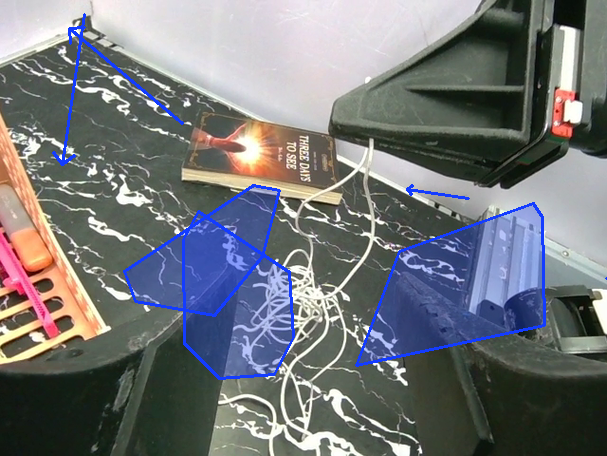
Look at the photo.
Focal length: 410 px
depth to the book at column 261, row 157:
57.3 centimetres
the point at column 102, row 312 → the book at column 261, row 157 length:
28.4 centimetres
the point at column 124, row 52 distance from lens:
70.6 centimetres
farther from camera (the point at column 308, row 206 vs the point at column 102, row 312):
the point at column 308, row 206
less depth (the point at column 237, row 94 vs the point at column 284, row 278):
the point at column 284, row 278
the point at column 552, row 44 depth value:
15.9 centimetres
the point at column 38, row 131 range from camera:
52.6 centimetres
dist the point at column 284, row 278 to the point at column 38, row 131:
36.4 centimetres
